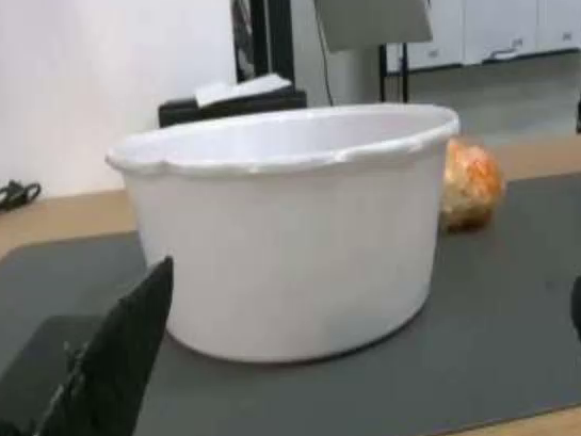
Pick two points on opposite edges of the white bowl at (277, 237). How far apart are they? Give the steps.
Physical size ≈ 17.5 cm
Opposite edges: (145, 252), (437, 220)
Apparent size = √((437 - 145)² + (252 - 220)²) = 294 px
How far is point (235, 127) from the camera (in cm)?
43.8
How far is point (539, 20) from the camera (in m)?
2.944
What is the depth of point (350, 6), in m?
1.915
